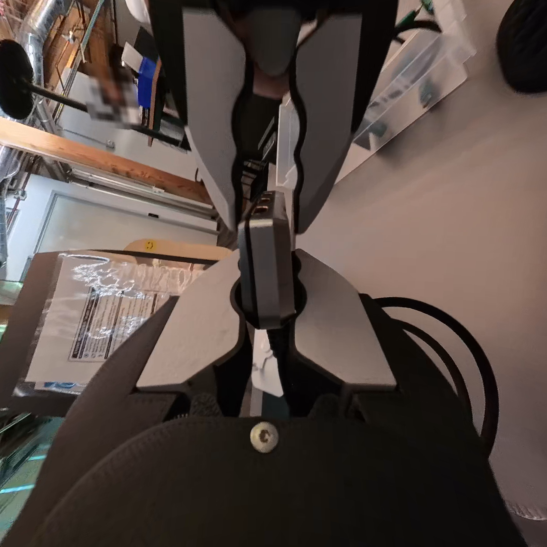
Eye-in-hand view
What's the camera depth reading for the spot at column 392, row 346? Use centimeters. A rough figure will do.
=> 8 cm
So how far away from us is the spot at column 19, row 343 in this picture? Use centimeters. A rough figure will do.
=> 44 cm
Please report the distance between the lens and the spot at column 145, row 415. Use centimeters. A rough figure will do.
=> 6 cm
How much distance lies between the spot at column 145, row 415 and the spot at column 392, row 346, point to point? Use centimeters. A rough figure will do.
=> 7 cm
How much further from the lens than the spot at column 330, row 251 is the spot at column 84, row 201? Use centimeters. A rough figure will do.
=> 314 cm
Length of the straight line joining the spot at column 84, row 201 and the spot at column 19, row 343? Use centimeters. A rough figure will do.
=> 413 cm
